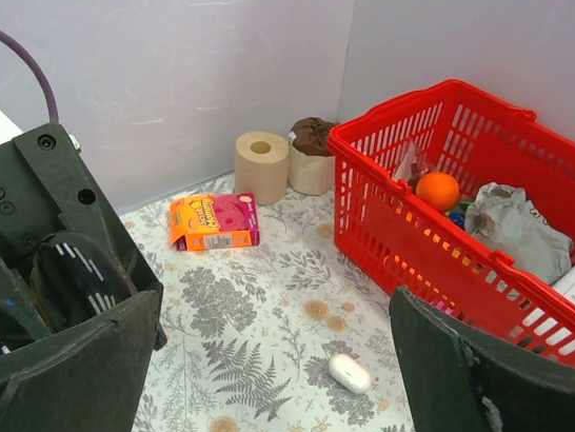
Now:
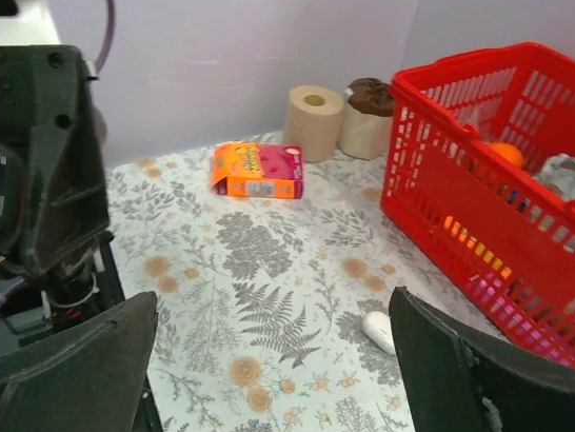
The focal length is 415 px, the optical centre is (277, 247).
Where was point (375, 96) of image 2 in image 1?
[317, 137]
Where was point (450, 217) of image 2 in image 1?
[396, 256]
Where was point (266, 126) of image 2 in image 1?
[218, 168]
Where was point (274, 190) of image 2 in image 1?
[232, 240]
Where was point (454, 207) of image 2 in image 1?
[398, 247]
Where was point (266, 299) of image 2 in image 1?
[236, 355]
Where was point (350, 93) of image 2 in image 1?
[293, 136]
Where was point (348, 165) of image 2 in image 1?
[300, 204]
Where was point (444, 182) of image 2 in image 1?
[388, 227]
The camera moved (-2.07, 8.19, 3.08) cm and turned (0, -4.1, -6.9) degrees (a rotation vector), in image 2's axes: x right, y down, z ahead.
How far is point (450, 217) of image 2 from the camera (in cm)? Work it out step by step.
Same point in image 1: (396, 256)
Lens distortion: small
Without the rotation = (396, 256) rotated by (0, 4.1, 6.9) degrees = (427, 273)
Parallax in y = 273 − 217 = 56 px
Pixels from centre = 273 − 247 = 26 px
Depth = (focal length × move down − pixels from centre × move ahead) ÷ parallax = (415 × 8.19 − 26 × 3.08) ÷ 56 = (3398.85 − 80.08) ÷ 56 = 3318.77 ÷ 56 = 59.3 cm
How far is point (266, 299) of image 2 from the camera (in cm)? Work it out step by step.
Same point in image 1: (236, 355)
Lens distortion: small
Without the rotation = (236, 355) rotated by (0, 4.1, 6.9) degrees = (253, 351)
Parallax in y = 351 − 299 = 52 px
Pixels from centre = 351 − 247 = 104 px
Depth = (focal length × move down − pixels from centre × move ahead) ÷ parallax = (415 × 8.19 − 104 × 3.08) ÷ 52 = (3398.85 − 320.32) ÷ 52 = 3078.53 ÷ 52 = 59.2 cm
